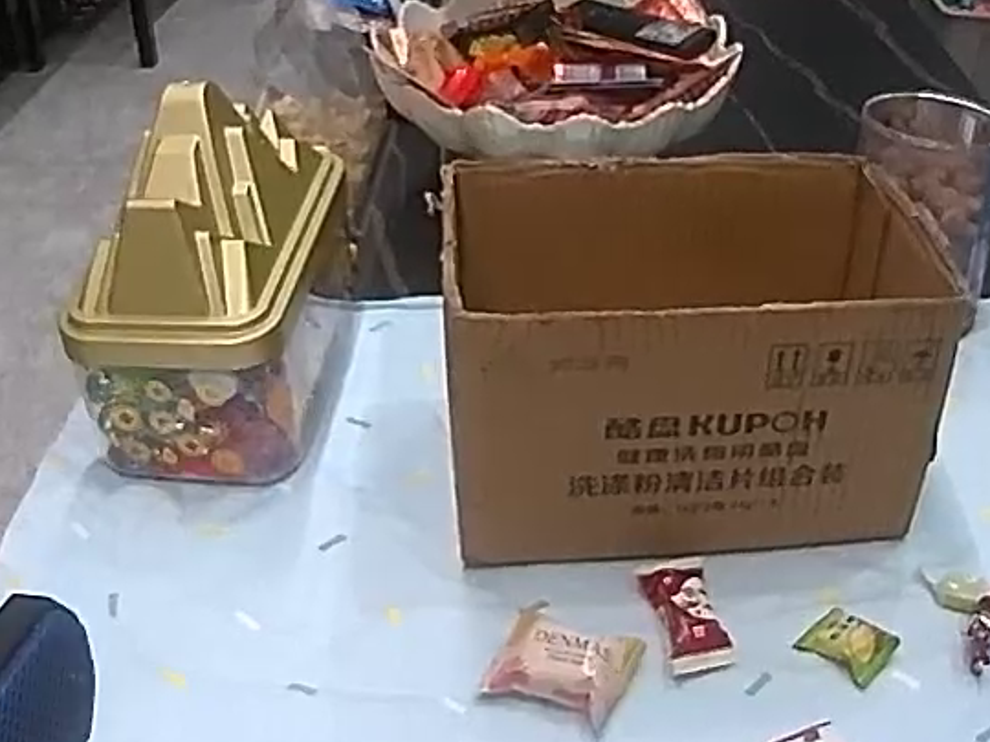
Would pulling the gold-lidded candy jar to the left bring it closer to the centre of the photo? -> no
The gold-lidded candy jar would fall on which page of a book spread, right or left, if the image is printed as-is? -> left
